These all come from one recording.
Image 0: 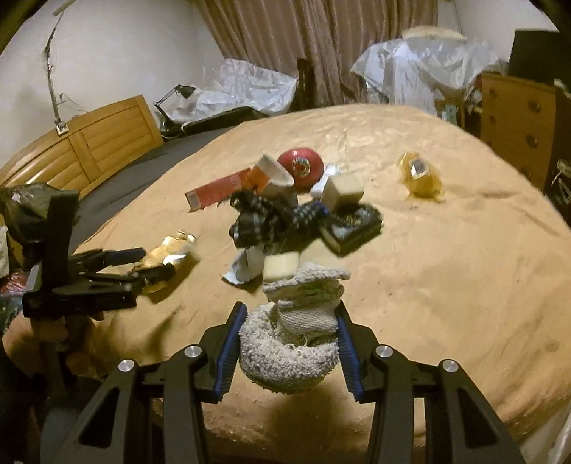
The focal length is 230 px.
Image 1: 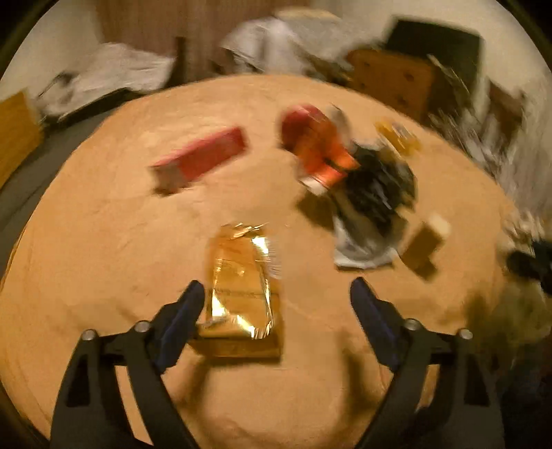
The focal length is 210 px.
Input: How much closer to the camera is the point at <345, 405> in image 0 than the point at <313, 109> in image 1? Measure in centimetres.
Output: 13.7 centimeters.
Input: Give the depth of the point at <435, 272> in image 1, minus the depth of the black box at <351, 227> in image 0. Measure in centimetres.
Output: -8.2 centimeters.
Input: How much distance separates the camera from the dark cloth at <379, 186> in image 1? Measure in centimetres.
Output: Roughly 14.6 centimeters.
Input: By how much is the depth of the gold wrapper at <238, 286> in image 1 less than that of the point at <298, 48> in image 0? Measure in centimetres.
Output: 173.6 centimeters.
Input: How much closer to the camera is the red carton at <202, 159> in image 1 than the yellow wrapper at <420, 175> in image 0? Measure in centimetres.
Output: 4.3 centimeters.
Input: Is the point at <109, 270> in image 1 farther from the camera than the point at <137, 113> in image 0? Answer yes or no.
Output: No.
